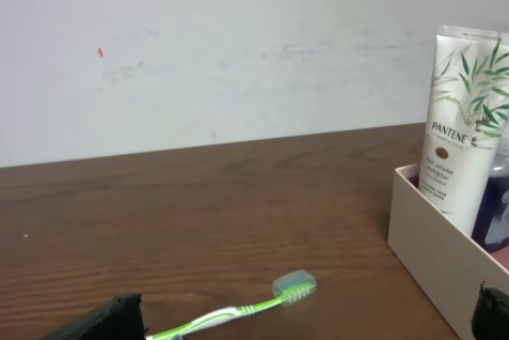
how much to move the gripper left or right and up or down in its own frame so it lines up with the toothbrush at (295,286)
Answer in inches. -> Aligning the claw with the toothbrush at (295,286) in gripper coordinates takes 0.2 inches to the left and 5.9 inches down.
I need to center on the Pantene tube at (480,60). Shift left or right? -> Confirmed: right.
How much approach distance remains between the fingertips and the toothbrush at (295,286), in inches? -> About 6.9 inches.
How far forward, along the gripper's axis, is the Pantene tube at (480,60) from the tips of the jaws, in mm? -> 187 millimeters in the pointing direction.
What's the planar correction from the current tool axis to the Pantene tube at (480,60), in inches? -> It's 5.0 inches to the right and 1.8 inches up in the gripper's frame.
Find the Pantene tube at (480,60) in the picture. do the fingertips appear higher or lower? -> In the picture, the fingertips appear lower than the Pantene tube at (480,60).
